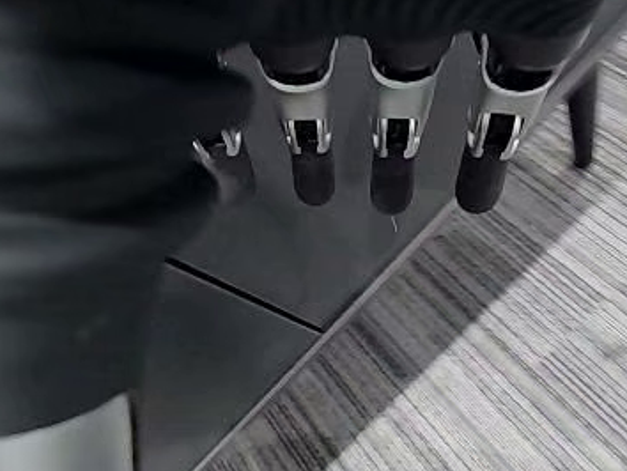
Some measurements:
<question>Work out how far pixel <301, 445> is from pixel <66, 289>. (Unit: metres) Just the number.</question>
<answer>0.68</answer>
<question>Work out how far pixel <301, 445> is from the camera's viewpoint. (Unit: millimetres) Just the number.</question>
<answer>699</answer>
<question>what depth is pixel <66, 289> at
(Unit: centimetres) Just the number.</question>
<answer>7</answer>
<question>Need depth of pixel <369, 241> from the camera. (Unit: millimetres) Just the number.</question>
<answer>458</answer>
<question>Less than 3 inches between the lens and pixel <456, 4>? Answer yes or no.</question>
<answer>No</answer>
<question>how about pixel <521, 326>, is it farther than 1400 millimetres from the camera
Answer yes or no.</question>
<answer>No</answer>
